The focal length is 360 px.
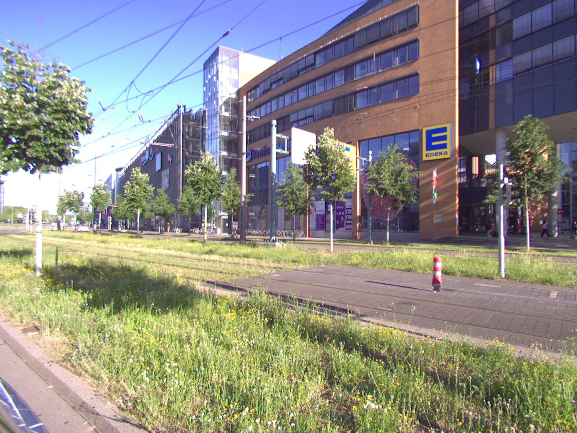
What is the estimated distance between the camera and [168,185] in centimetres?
7572

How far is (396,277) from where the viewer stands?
37.0ft

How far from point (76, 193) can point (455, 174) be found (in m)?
47.2

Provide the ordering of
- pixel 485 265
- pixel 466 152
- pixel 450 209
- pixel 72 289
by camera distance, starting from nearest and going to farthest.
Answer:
pixel 72 289
pixel 485 265
pixel 450 209
pixel 466 152

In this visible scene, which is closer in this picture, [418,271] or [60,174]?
[60,174]

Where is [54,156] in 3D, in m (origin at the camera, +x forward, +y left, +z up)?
(9.08, 5.85, 1.47)

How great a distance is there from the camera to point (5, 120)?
7.83 m

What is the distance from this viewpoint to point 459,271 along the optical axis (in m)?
11.6

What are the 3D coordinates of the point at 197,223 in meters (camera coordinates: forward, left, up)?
(68.78, 17.39, -1.41)

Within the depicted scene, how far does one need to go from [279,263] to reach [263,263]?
0.79 m

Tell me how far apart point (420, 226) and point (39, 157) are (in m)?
30.9

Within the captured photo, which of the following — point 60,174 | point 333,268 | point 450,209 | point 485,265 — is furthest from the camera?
point 450,209

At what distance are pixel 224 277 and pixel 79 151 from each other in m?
5.32

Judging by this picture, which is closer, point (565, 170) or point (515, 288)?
point (515, 288)

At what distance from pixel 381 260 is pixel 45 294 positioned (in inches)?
464

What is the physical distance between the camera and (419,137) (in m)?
33.6

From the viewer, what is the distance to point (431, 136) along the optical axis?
32628 millimetres

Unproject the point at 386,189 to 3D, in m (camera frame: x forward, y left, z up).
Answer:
(26.98, -7.37, 1.94)

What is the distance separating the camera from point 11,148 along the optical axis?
8.34m

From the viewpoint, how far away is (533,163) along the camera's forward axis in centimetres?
2133

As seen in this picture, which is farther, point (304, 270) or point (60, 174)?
point (304, 270)

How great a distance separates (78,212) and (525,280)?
172 feet

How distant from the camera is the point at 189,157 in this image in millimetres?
68341
